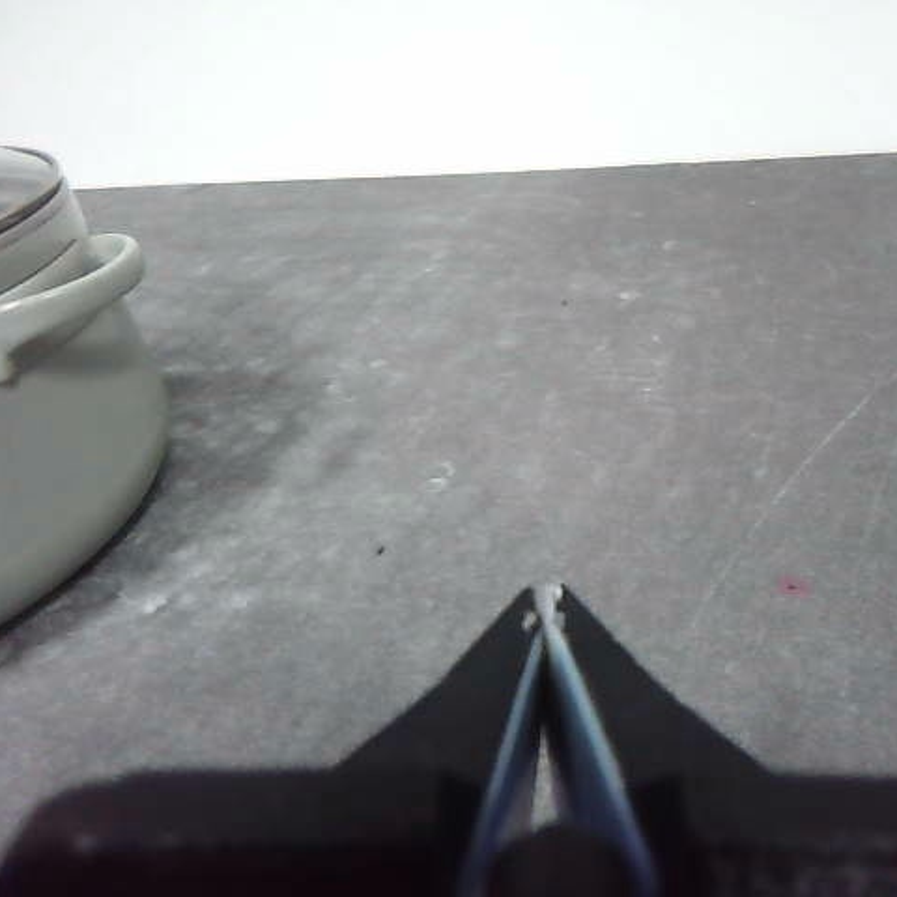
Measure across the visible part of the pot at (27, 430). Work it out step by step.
Actual size ≈ 17.9 cm
Edge pixels: (50, 157), (50, 593)
Size in pixels = 593 − 157 = 436 px
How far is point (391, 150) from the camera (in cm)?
79.8
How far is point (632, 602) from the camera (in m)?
0.300
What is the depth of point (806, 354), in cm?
43.6
